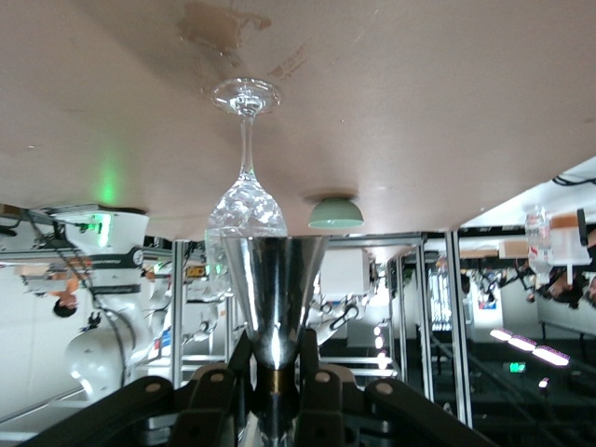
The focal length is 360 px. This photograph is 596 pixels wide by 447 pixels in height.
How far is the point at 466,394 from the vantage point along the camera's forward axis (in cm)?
134.0

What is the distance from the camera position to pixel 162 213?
97.7cm

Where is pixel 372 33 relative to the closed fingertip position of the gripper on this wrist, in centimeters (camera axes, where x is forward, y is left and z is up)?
(10.8, -6.5, 20.9)

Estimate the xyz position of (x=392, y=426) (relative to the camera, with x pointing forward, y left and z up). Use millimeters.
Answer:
(101, -26, -56)

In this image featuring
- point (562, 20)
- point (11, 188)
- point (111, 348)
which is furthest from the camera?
point (111, 348)

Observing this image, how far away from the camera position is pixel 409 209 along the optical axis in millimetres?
1007

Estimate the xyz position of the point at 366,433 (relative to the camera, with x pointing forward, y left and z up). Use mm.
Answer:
(108, -20, -62)

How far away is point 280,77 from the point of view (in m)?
0.329

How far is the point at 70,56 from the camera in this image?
28.9cm

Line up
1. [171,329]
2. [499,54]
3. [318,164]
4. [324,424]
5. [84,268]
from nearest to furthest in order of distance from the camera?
[324,424] < [499,54] < [318,164] < [84,268] < [171,329]

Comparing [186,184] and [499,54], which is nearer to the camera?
[499,54]

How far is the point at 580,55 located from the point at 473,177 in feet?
1.284

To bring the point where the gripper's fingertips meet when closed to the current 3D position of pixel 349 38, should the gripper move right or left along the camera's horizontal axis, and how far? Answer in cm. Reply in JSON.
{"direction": "right", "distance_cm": 4.8}

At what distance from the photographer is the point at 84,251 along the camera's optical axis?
2.951 feet

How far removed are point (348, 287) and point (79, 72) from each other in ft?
6.720

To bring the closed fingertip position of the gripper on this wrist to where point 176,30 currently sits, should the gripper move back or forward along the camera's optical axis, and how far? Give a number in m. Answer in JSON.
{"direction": "forward", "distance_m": 0.098}

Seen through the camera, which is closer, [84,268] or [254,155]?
[254,155]

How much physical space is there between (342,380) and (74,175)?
0.644 meters

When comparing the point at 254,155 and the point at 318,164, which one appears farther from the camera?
the point at 318,164

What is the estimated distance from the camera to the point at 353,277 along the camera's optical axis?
223.1cm

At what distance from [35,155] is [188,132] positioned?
0.814ft

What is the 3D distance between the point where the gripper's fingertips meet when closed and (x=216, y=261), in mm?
179

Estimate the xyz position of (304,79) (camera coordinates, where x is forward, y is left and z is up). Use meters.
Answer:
(0.334, -0.003, 0.137)

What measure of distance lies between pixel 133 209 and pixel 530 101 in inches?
33.62

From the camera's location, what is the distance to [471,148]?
0.524 m

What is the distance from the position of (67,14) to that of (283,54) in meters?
0.153

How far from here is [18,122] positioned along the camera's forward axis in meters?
0.404
